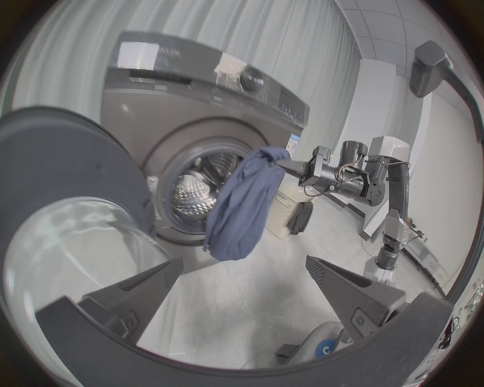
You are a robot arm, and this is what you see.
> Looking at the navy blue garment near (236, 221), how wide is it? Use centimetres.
12.0 centimetres.
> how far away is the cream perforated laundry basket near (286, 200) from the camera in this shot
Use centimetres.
86.1 centimetres.
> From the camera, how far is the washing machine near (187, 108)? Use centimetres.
22.3 centimetres.
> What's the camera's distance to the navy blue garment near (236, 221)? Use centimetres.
28.3 centimetres.
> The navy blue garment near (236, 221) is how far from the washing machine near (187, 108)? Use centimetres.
25.9 centimetres.
